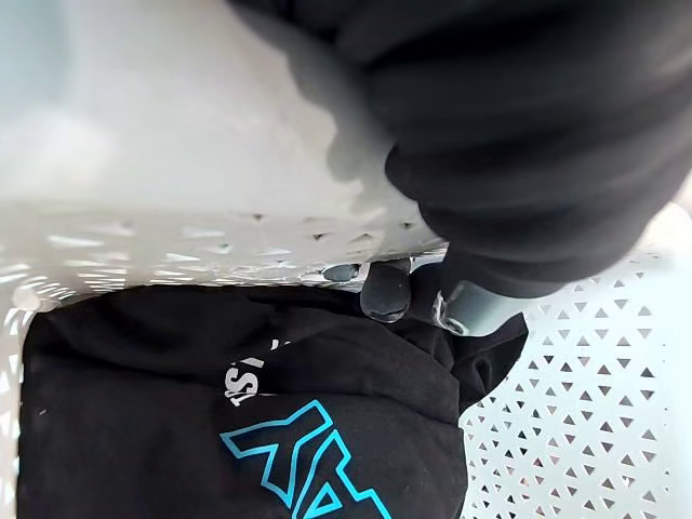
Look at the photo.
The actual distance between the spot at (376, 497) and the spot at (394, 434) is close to thirty-one millimetres.
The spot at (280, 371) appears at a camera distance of one hundred seventy-nine millimetres.
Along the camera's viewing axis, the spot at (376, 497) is one hundred sixty-seven millimetres out.
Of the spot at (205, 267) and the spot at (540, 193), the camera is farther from the spot at (205, 267).
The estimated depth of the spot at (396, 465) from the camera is one hundred seventy-seven millimetres.
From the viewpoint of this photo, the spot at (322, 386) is one hundred eighty-one millimetres away.
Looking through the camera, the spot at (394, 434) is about one hundred eighty-three millimetres away.
